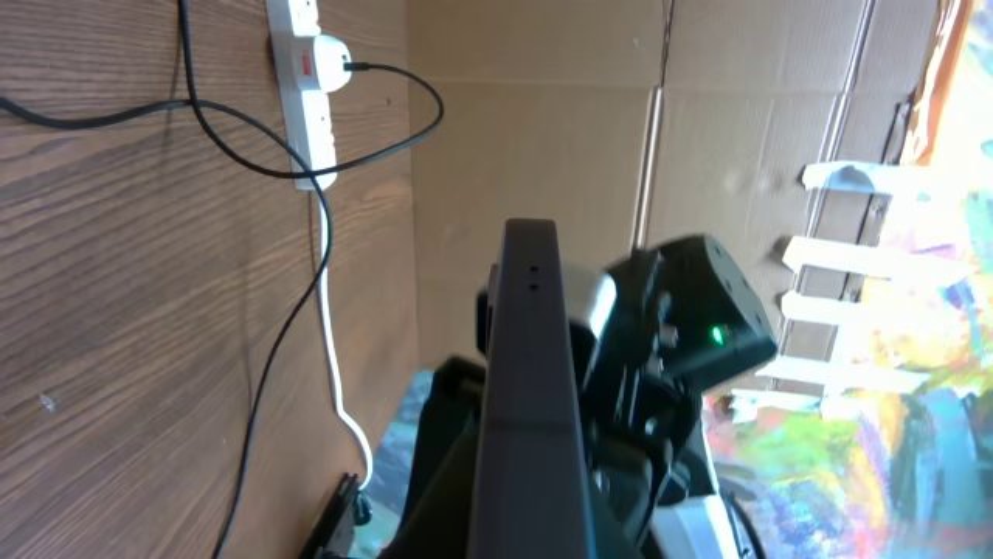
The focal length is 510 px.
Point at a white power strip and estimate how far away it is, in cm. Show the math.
Position in the image: (312, 55)
Edge pixels: (280, 86), (349, 77)
Span in pixels = sqrt((349 - 280)^2 + (86 - 77)^2) = 70 px
Actual span ≈ 6.7 cm
Depth = focal length * actual span / span in pixels = 510 * 6.7 / 70 = 48.8 cm
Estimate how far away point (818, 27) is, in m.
0.796
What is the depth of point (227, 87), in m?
0.414
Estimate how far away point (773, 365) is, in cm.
100.6
